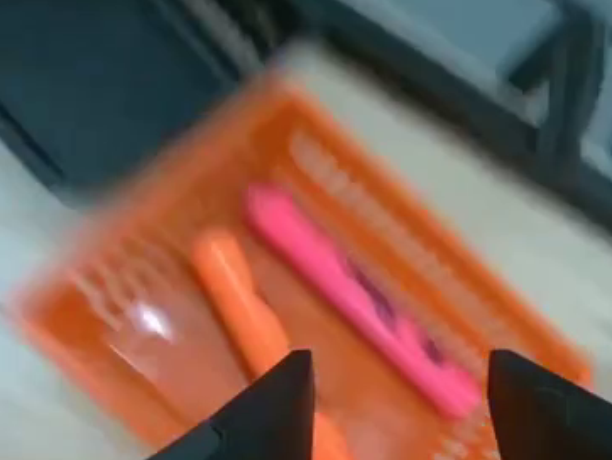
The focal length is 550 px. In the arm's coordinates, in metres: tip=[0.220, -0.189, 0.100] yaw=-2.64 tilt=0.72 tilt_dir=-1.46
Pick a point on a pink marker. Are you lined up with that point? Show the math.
Pink marker: pixel (347, 296)
Where the gripper would land if lowered vertically: (283, 402)
Error right in the image ≈ 0.021 m
Error up in the image ≈ 0.040 m
Image right, in the arm's axes = (cos(yaw), sin(yaw)) = (cos(-2.64), sin(-2.64)) = (-0.877, -0.481)
Image up, in the arm's axes = (-sin(yaw), cos(yaw)) = (0.481, -0.877)
Move = error right · image right + error up · image up = 0.021 · (-0.877, -0.481) + 0.040 · (0.481, -0.877) = (0.001, -0.045) m
Goal = tip + move = (0.220, -0.189) + (0.001, -0.045) = (0.221, -0.234) m
Distance to move = √(0.001² + (-0.045)²) = 0.045 m
Lined up (within 0.02 m)? 0.045 ≥ 0.02, so no
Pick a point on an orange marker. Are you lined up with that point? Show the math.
Orange marker: pixel (256, 332)
Where the gripper would land if lowered vertically: (283, 402)
Error right in the image ≈ -0.015 m
Error up in the image ≈ 0.023 m
Image right, in the arm's axes = (cos(yaw), sin(yaw)) = (cos(-2.64), sin(-2.64)) = (-0.877, -0.481)
Image up, in the arm's axes = (-sin(yaw), cos(yaw)) = (0.481, -0.877)
Move = error right · image right + error up · image up = -0.015 · (-0.877, -0.481) + 0.023 · (0.481, -0.877) = (0.024, -0.013) m
Goal = tip + move = (0.220, -0.189) + (0.024, -0.013) = (0.244, -0.202) m
Distance to move = √(0.024² + (-0.013)²) = 0.027 m
Lined up (within 0.02 m)? 0.027 ≥ 0.02, so no
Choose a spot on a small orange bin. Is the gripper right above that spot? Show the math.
Small orange bin: pixel (144, 288)
Where the gripper would land if lowered vertically: (283, 402)
Error right in the image ≈ -0.054 m
Error up in the image ≈ 0.035 m
Image right, in the arm's axes = (cos(yaw), sin(yaw)) = (cos(-2.64), sin(-2.64)) = (-0.877, -0.481)
Image up, in the arm's axes = (-sin(yaw), cos(yaw)) = (0.481, -0.877)
Move = error right · image right + error up · image up = -0.054 · (-0.877, -0.481) + 0.035 · (0.481, -0.877) = (0.064, -0.005) m
Goal = tip + move = (0.220, -0.189) + (0.064, -0.005) = (0.284, -0.194) m
Distance to move = √(0.064² + (-0.005)²) = 0.064 m
Lined up (within 0.02 m)? 0.064 ≥ 0.02, so no
